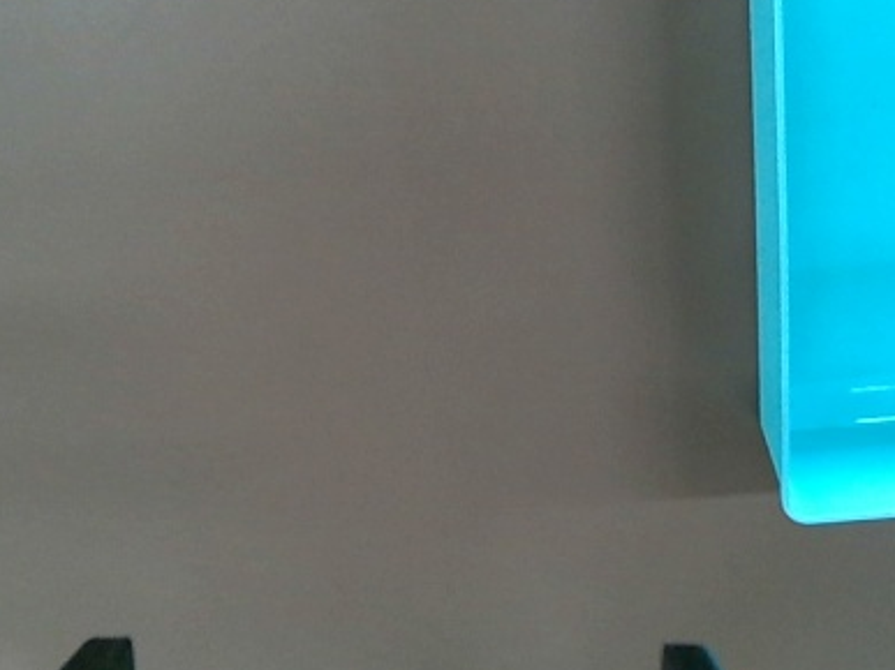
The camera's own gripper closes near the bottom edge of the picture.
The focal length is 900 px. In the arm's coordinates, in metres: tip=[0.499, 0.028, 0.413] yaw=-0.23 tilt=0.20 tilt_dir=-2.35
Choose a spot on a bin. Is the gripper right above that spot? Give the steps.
Bin: pixel (773, 243)
Where the gripper would land: (510, 248)
Gap right in the image ~ 0.144 m
Gap up in the image ~ 0.017 m
Image right, in the arm's axes = (cos(yaw), sin(yaw)) = (cos(-0.23), sin(-0.23)) = (0.974, -0.228)
Image up, in the arm's axes = (-sin(yaw), cos(yaw)) = (0.228, 0.974)
Move = gap right * image right + gap up * image up = 0.144 * (0.974, -0.228) + 0.017 * (0.228, 0.974) = (0.144, -0.016) m
New position = tip + move = (0.499, 0.028) + (0.144, -0.016) = (0.643, 0.012) m
Distance to move = sqrt(0.144**2 + (-0.016)**2) = 0.145 m
Lined up (within 0.02 m)? 0.145 >= 0.02, so no
